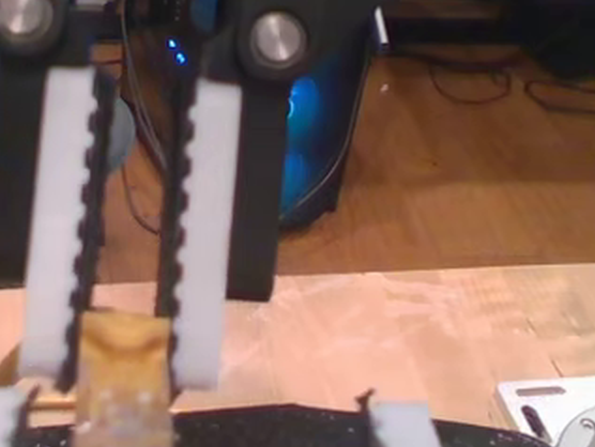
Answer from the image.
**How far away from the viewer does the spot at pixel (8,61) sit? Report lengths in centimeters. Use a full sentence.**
The distance between the lens and the spot at pixel (8,61) is 13.8 centimeters.

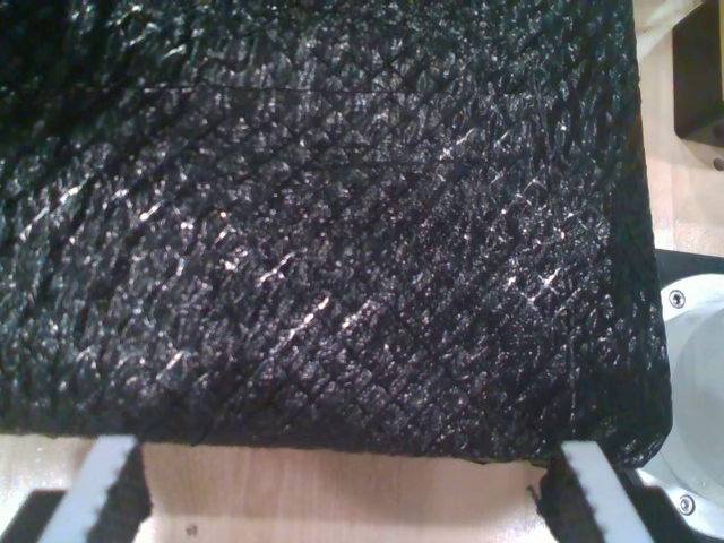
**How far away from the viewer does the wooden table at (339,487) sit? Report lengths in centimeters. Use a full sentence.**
The distance between the lens and the wooden table at (339,487) is 28.7 centimeters.

